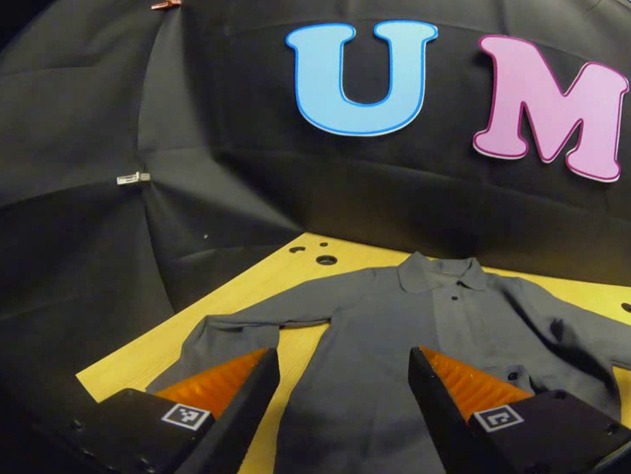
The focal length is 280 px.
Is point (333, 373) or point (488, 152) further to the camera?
point (488, 152)

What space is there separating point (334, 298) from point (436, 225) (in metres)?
0.308

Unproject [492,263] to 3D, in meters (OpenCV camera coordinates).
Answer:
(0.430, 0.077, 0.568)

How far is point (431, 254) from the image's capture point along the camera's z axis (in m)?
0.639

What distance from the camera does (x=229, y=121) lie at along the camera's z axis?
69.0 centimetres

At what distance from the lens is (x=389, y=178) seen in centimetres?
58.4

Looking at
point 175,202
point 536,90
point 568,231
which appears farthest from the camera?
point 175,202

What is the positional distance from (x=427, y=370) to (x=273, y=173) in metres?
0.684

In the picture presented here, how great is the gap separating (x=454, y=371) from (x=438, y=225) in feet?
1.765

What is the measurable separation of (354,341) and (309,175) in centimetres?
46.3

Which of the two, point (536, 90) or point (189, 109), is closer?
point (536, 90)

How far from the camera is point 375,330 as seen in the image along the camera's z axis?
0.409 m

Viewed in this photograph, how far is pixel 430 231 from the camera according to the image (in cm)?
60.6

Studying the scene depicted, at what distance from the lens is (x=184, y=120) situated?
693 millimetres

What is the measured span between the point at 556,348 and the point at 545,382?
3.70 inches

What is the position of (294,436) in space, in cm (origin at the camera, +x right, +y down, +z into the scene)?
(-3.3, 25.5, 23.1)

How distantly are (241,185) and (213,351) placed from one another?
1.835ft

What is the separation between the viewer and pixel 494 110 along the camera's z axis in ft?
1.264

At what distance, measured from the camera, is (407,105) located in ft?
1.536

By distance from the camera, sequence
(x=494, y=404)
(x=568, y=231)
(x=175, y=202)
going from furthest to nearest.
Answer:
(x=175, y=202) > (x=568, y=231) > (x=494, y=404)

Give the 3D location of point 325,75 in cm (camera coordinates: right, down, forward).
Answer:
(1.2, -40.2, 50.9)

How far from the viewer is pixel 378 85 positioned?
0.473m

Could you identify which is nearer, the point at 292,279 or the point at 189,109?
the point at 292,279
